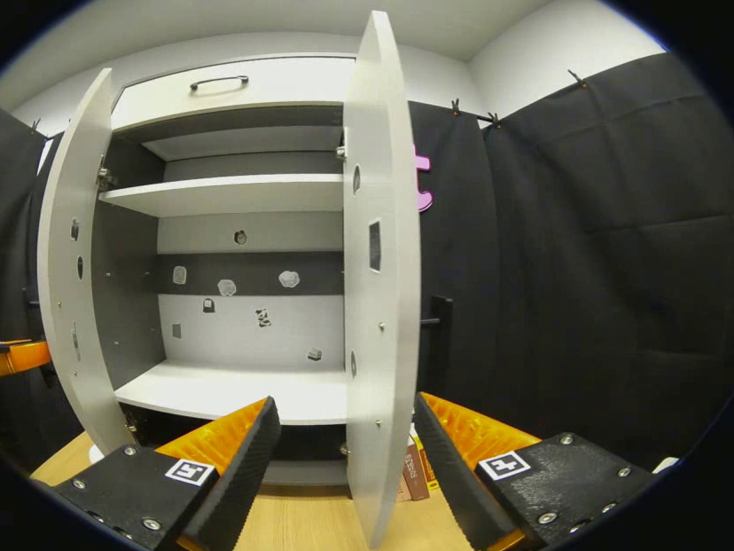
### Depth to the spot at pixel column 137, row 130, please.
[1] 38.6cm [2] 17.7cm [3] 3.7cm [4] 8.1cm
[1]

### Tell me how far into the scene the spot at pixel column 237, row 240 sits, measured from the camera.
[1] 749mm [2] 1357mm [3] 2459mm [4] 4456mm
[1]

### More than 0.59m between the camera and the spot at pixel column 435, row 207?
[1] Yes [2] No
[1]

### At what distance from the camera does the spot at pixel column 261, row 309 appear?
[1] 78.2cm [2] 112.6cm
[1]

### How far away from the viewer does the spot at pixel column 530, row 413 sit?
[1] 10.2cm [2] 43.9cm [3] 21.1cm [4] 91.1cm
[4]

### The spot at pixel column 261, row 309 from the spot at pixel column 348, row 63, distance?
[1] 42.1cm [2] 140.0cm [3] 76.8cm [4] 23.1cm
[3]

